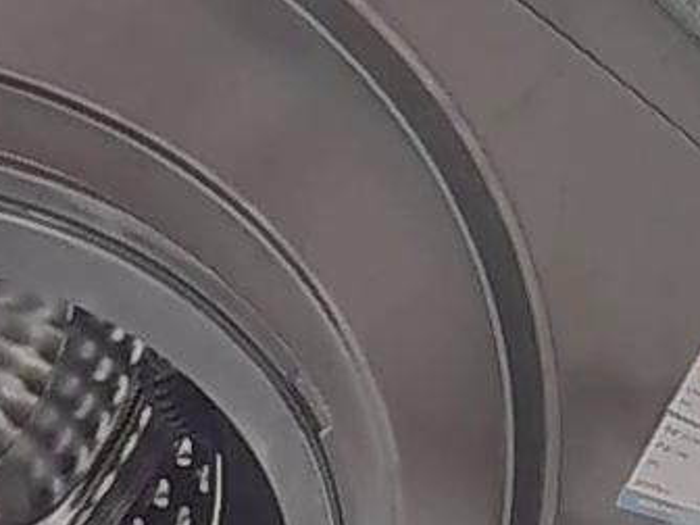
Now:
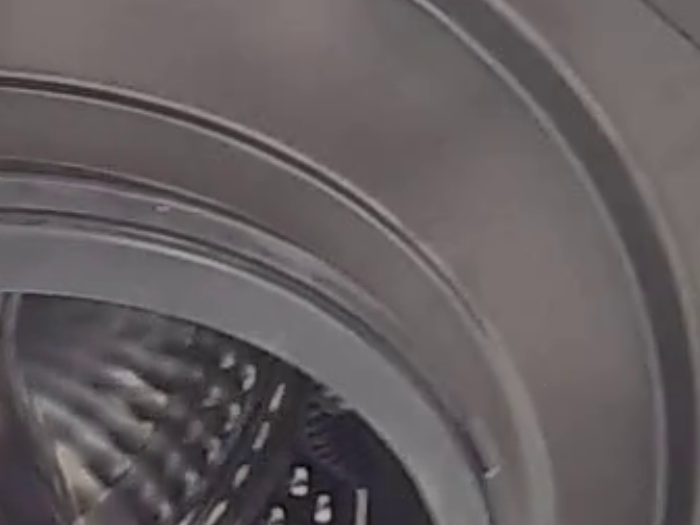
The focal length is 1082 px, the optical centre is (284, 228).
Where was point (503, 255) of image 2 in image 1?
[329, 212]
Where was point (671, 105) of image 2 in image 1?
[499, 62]
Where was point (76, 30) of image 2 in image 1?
out of view
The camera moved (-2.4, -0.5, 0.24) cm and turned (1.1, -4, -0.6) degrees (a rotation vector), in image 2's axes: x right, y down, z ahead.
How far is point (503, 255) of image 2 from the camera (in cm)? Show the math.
In image 1: (329, 212)
Lens distortion: small
Without the rotation = (329, 212) rotated by (-1.1, 4, 0.6) degrees = (405, 234)
Parallax in x = 405 − 503 = -98 px
Pixels from centre = 405 − 284 = 121 px
Depth = (focal length × move right − pixels from centre × move ahead) ÷ parallax = (1082 × (-2.4) − 121 × 0.24) ÷ (-98) = (-2596.8 − 29.04) ÷ (-98) = -2625.84 ÷ (-98) = 26.8 cm
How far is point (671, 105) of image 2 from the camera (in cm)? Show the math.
In image 1: (499, 62)
Lens distortion: too large to triangulate
Depth ≈ 26.0 cm
